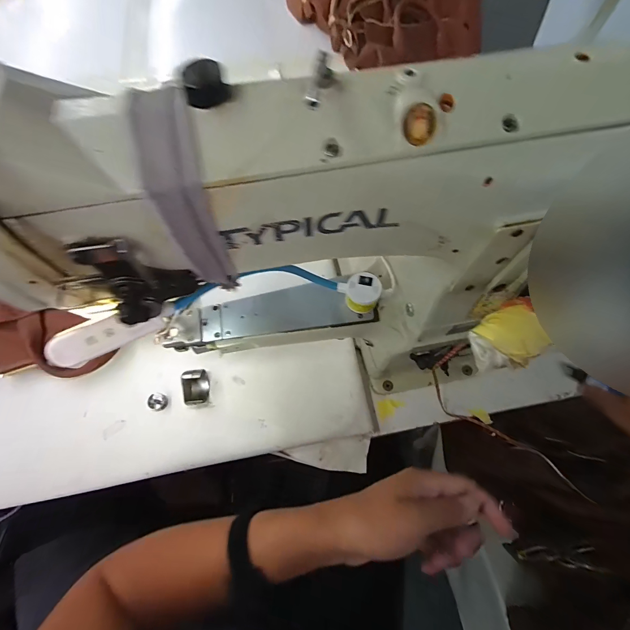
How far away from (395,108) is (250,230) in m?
0.093

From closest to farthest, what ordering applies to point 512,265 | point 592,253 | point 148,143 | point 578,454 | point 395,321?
point 148,143, point 512,265, point 395,321, point 592,253, point 578,454

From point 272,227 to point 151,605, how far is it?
34.8cm

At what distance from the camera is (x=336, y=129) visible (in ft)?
0.517

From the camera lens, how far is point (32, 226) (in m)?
0.158

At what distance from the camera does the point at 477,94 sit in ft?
0.532

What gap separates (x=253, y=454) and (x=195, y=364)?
0.502 feet

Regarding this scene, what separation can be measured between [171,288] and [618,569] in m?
0.570

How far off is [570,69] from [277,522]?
0.370 m

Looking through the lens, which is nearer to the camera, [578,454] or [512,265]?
[512,265]

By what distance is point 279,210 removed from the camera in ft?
0.581

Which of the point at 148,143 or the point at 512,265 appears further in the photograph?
the point at 512,265

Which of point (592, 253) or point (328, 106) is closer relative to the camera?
point (328, 106)

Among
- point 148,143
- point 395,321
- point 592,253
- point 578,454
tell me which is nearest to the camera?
point 148,143

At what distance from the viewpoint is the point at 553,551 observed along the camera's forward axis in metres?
0.442

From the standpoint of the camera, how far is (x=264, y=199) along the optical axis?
6.69 inches

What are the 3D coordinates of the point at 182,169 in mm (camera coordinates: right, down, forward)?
(-60, -66, 152)

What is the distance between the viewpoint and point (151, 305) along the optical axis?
22.5 cm

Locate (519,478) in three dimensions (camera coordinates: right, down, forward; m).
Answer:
(0.284, 0.227, 0.464)

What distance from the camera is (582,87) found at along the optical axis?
6.54 inches

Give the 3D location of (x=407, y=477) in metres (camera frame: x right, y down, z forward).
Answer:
(0.083, 0.146, 0.300)

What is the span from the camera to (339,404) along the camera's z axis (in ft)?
1.540

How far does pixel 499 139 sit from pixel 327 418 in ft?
1.267
